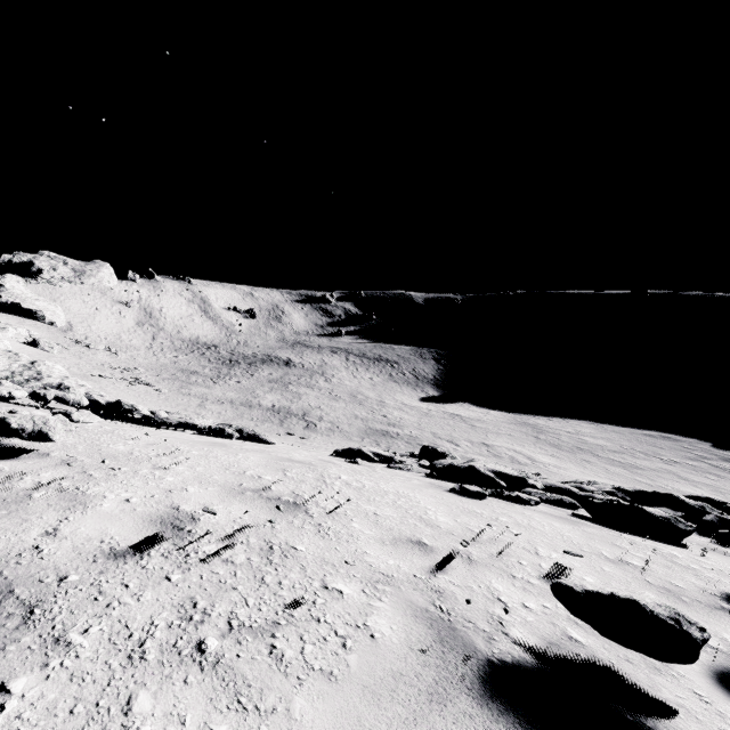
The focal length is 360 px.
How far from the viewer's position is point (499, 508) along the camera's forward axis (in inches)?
193

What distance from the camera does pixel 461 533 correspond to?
3742 millimetres

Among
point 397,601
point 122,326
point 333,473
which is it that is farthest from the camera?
point 122,326

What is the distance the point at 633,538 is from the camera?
4812 mm

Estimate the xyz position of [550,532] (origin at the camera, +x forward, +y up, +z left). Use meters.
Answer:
(4.29, -1.96, -2.18)

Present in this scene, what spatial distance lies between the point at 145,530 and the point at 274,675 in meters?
1.64

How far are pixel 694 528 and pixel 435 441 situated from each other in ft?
89.3

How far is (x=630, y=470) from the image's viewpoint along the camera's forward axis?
30.2 meters

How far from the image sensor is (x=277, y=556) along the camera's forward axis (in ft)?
8.85

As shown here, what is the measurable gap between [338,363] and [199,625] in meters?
70.3

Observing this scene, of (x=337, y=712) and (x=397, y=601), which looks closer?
(x=337, y=712)

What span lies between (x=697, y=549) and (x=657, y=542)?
2.60 ft

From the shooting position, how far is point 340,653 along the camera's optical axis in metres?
1.86

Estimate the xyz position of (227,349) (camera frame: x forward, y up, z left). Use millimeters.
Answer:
(75812, 3198, 28548)

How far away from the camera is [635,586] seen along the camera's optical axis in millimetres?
3250

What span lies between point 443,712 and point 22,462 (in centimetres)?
435

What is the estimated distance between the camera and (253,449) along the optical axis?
6.65 m

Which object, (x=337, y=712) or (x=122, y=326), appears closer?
(x=337, y=712)

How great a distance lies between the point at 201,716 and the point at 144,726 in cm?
19

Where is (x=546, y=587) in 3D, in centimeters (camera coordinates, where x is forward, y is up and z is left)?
(289, -177, -144)

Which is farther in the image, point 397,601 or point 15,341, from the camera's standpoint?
point 15,341

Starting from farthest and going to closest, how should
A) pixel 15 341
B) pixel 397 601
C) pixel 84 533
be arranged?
pixel 15 341, pixel 84 533, pixel 397 601

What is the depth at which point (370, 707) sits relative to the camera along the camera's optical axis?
157 centimetres
